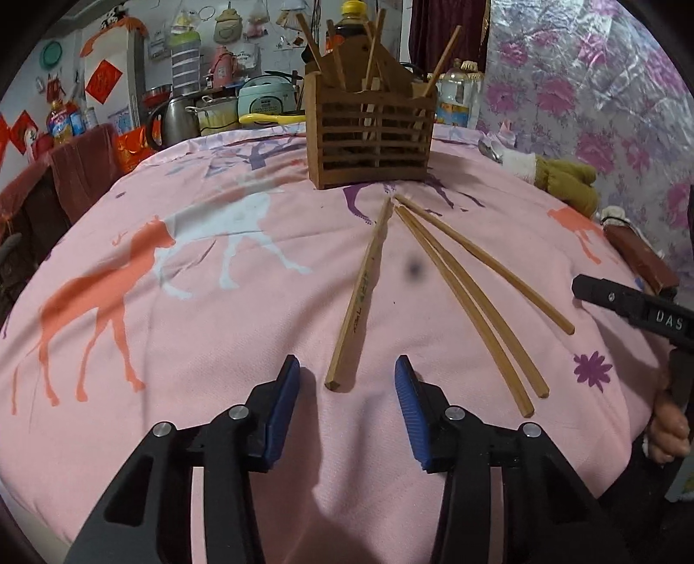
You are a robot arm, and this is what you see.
From where the picture was taken, the cloth located at [174, 347] is about 127 mm away.
The holder located at [371, 135] has a depth from the camera of 257 mm.
Between the cloth located at [174, 347] and the holder located at [371, 135], the distance is 275 mm.
A string stretched from the surface at [269, 430] to the surface at [358, 524] would measure 54 mm.
The distance separating the surface at [166, 159] and the surface at [319, 154] is roughly 463 mm.
The surface at [553, 262] has a depth from the camera of 192 mm.
